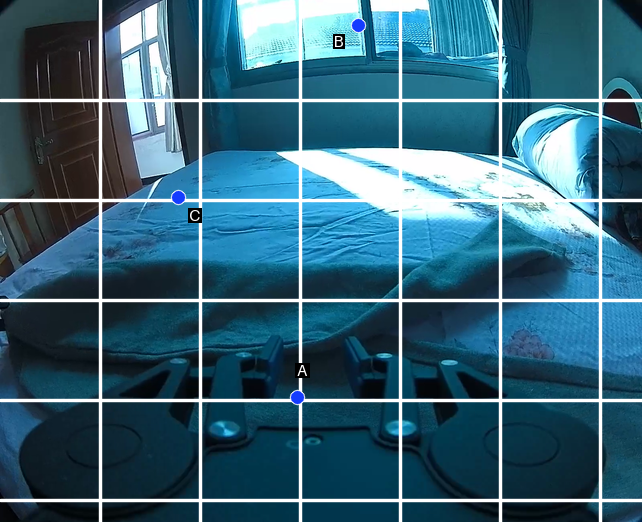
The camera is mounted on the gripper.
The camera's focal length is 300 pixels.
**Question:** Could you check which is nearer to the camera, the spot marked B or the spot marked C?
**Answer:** The spot marked C

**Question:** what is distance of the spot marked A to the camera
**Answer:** Around 0.22 metres

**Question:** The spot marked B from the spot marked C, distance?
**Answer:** Around 1.57 metres

